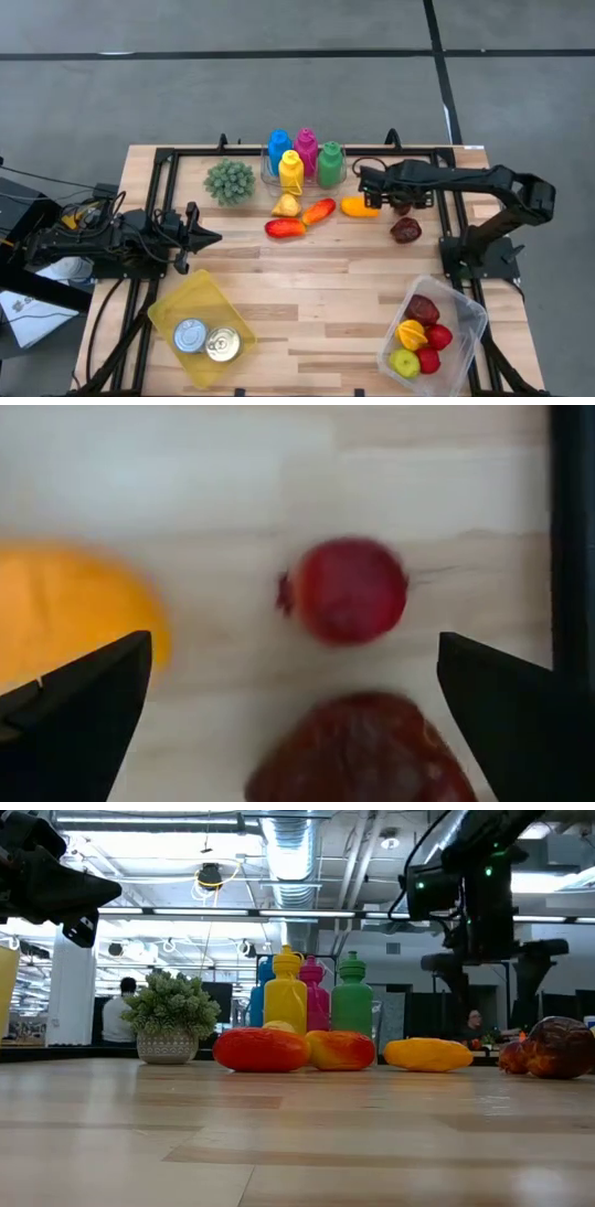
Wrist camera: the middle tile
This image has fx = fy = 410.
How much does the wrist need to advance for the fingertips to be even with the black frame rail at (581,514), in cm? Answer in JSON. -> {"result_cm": 10.1}
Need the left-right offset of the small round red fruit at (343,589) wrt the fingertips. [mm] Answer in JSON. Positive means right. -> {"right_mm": 22}
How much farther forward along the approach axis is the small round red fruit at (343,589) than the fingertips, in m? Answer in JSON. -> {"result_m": 0.048}
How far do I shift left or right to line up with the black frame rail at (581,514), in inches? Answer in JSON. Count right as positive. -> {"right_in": 5.9}
